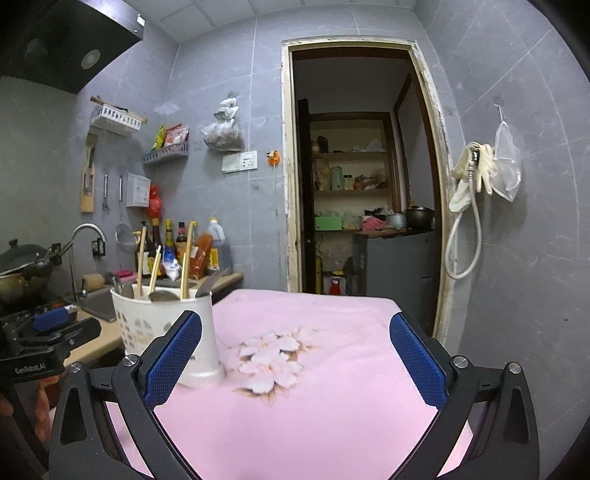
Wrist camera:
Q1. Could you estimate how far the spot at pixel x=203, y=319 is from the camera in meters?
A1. About 0.259 meters.

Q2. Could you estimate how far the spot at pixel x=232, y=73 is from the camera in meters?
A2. About 0.930 meters.

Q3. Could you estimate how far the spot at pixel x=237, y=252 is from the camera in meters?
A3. About 1.007 meters.

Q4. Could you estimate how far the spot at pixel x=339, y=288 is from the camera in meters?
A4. About 1.882 meters.

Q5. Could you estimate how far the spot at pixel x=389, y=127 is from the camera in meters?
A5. About 1.888 meters.

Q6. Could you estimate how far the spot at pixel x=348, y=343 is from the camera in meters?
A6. About 0.368 meters.

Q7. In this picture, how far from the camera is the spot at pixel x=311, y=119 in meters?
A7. I'd say 2.060 meters.

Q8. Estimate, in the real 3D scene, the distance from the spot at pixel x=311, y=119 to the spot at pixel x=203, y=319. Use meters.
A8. Around 2.298 meters.

